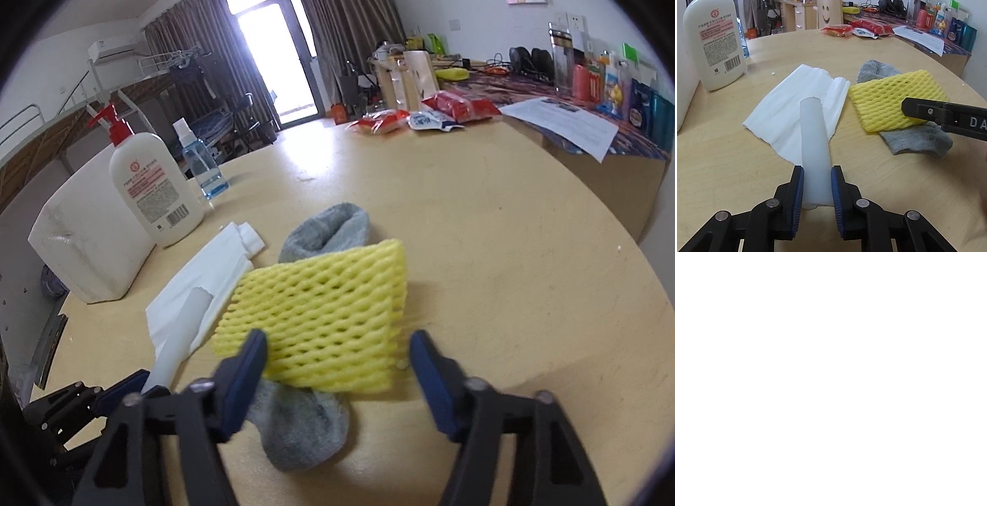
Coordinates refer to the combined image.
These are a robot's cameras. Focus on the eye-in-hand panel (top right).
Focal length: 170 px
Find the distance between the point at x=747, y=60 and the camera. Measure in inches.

The point at x=747, y=60 sits about 11 in away.

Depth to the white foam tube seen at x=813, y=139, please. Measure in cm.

About 14 cm.

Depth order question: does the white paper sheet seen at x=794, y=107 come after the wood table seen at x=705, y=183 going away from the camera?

yes

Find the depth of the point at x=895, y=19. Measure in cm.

Estimated at 76 cm.

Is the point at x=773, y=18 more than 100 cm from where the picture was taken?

yes

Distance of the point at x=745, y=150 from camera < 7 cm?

no

